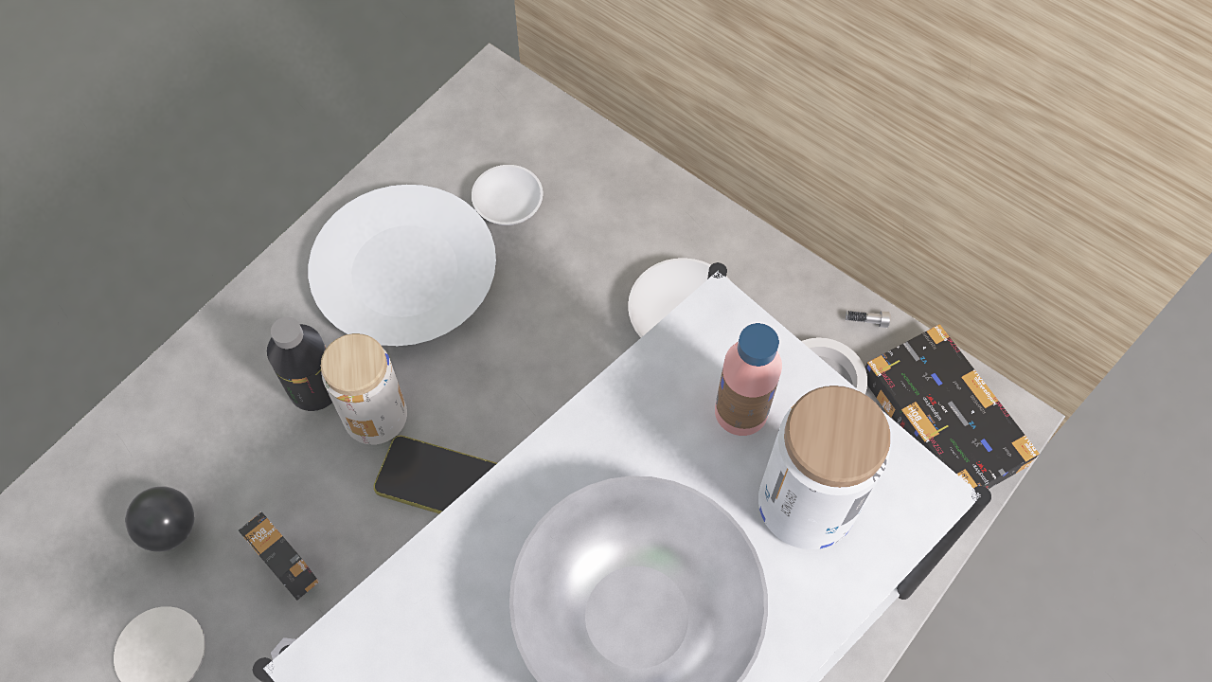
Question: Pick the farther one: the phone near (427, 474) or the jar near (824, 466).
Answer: the phone

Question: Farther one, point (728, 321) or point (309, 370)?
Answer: point (309, 370)

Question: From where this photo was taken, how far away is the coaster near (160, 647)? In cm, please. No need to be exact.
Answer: ~122 centimetres

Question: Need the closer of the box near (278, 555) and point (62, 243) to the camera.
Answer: the box near (278, 555)

